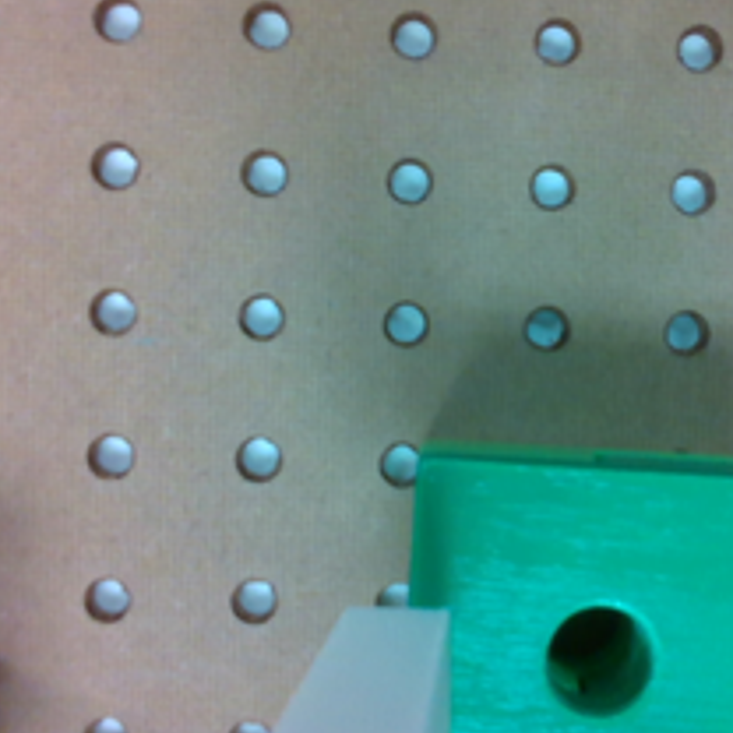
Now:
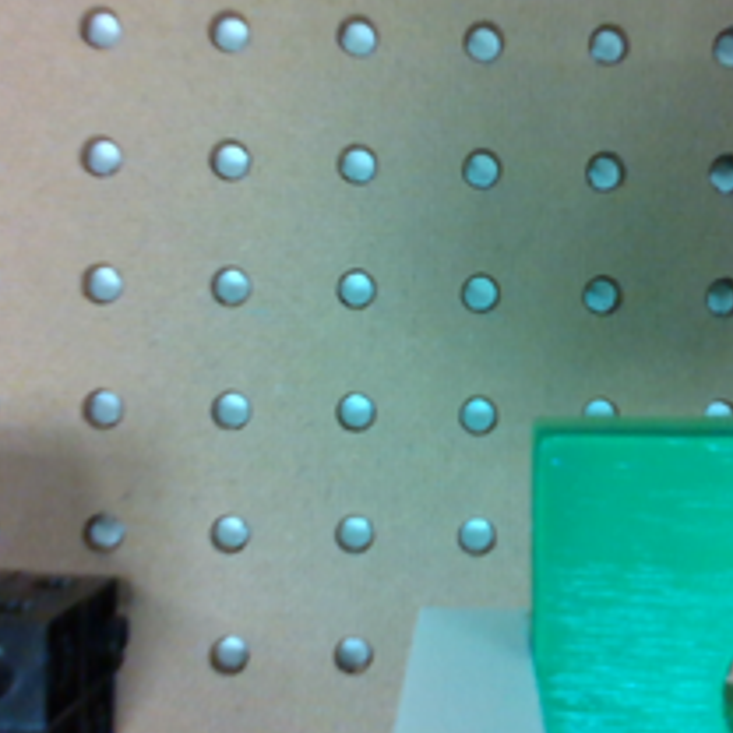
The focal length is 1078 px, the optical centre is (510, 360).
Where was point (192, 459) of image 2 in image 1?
[65, 513]
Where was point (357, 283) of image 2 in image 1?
[263, 311]
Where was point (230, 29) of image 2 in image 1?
[119, 17]
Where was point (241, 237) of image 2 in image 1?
[127, 256]
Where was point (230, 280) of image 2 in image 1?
[113, 305]
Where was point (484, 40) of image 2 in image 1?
[414, 34]
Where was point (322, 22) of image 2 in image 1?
[226, 10]
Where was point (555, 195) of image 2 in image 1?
[493, 213]
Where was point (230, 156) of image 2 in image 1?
[116, 162]
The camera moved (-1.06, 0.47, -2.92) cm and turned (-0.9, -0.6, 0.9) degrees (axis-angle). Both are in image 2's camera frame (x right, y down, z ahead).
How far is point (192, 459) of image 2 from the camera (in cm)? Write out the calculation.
Match in image 1: (65, 513)
Lens distortion: small
Corrected for the turn = (65, 513) rotated by (0.9, 0.6, -0.9) degrees = (81, 502)
Shift in x = 81 - 192 = -111 px
Pixels from centre = 81 - 510 = -429 px
Depth = (focal length · move right - pixels from centre · move ahead) / shift = (1078 · (-1.06) - (-429) · (-2.92)) / (-111) = (-1142.68 - 1252.68) / (-111) = -2395.36 / (-111) = 21.6 cm
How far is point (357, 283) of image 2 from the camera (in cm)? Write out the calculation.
Match in image 1: (263, 311)
Lens distortion: small
Corrected for the turn = (263, 311) rotated by (0.9, 0.6, -0.9) degrees = (274, 298)
Shift in x = 274 - 357 = -83 px
Pixels from centre = 274 - 510 = -236 px
Depth = (focal length · move right - pixels from centre · move ahead) / shift = (1078 · (-1.06) - (-236) · (-2.92)) / (-83) = (-1142.68 - 689.12) / (-83) = -1831.8 / (-83) = 22.1 cm
